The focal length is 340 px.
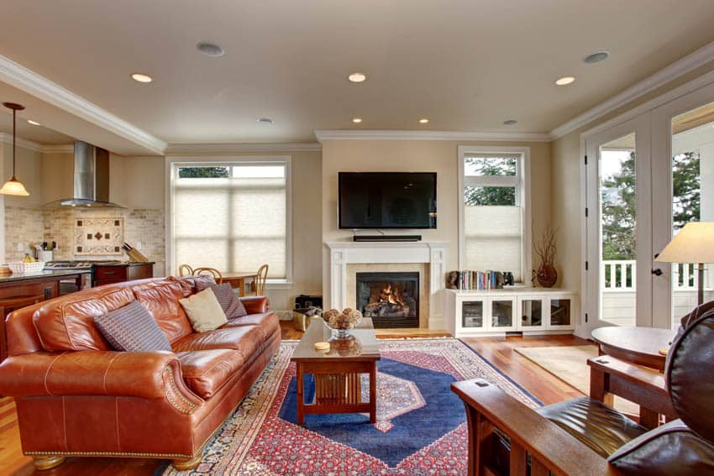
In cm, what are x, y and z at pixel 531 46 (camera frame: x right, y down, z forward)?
(133, -146, 258)

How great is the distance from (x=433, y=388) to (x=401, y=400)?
0.35 m

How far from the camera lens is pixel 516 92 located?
3428mm

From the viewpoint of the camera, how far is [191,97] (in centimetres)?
347

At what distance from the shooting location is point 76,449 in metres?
1.72

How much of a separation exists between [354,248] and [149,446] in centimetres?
314

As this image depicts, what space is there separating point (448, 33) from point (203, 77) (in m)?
2.12

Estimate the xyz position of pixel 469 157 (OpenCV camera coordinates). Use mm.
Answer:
(1611, -1150, 4828)

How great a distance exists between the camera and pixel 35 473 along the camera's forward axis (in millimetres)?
1727

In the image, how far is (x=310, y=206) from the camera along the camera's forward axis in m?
5.26

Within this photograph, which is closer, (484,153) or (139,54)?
(139,54)

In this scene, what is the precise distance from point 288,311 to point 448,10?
14.3 feet

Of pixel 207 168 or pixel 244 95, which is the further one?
pixel 207 168

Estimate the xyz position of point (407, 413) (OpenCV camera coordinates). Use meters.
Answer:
(0.34, 1.18, 2.27)

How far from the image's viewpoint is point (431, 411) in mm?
2297

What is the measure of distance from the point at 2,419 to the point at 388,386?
265cm

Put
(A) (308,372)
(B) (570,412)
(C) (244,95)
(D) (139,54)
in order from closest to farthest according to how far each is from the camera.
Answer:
1. (B) (570,412)
2. (A) (308,372)
3. (D) (139,54)
4. (C) (244,95)

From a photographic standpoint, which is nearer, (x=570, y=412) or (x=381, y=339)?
(x=570, y=412)

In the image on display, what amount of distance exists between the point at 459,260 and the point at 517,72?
8.08 feet

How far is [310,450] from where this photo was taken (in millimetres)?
1885

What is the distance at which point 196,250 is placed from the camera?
531 centimetres

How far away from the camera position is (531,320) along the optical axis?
436 centimetres

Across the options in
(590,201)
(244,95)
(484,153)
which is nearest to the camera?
(244,95)
